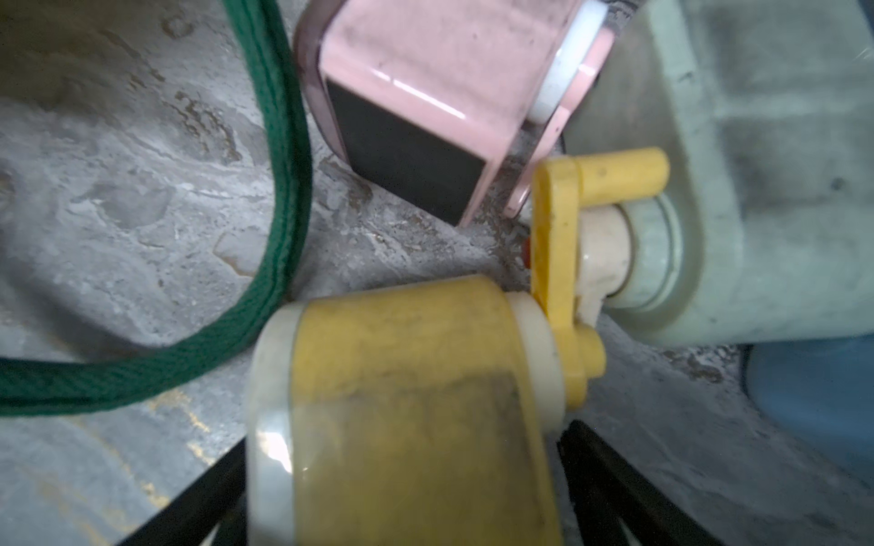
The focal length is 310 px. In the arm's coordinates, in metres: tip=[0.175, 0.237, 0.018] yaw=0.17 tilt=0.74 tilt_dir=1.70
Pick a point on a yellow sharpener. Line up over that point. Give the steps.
Yellow sharpener: pixel (402, 359)
Spot straight below the gripper: (428, 443)
Offset right in the picture ≈ -0.007 m
Offset up in the picture ≈ 0.024 m
Picture right, in the arm's axes = (cos(yaw), sin(yaw)) = (cos(0.17), sin(0.17)) = (0.986, 0.169)
Picture up, in the arm's axes = (-sin(yaw), cos(yaw)) = (-0.169, 0.986)
Move = offset right × picture right + offset up × picture up = -0.007 × (0.986, 0.169) + 0.024 × (-0.169, 0.986) = (-0.011, 0.022) m
Target = tip + move = (0.175, 0.237) + (-0.011, 0.022) = (0.164, 0.259) m
Distance to move = √((-0.011)² + 0.022²) = 0.025 m
Already lined up (within 0.02 m)? 0.025 ≥ 0.02, so no
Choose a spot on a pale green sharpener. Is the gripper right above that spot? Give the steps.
Pale green sharpener: pixel (756, 188)
Spot straight below the gripper: (428, 443)
Offset right in the picture ≈ 0.070 m
Offset up in the picture ≈ 0.057 m
Picture right, in the arm's axes = (cos(yaw), sin(yaw)) = (cos(0.17), sin(0.17)) = (0.986, 0.169)
Picture up, in the arm's axes = (-sin(yaw), cos(yaw)) = (-0.169, 0.986)
Move = offset right × picture right + offset up × picture up = 0.070 × (0.986, 0.169) + 0.057 × (-0.169, 0.986) = (0.059, 0.068) m
Target = tip + move = (0.175, 0.237) + (0.059, 0.068) = (0.234, 0.305) m
Distance to move = √(0.059² + 0.068²) = 0.090 m
Lined up (within 0.02 m)? 0.090 ≥ 0.02, so no
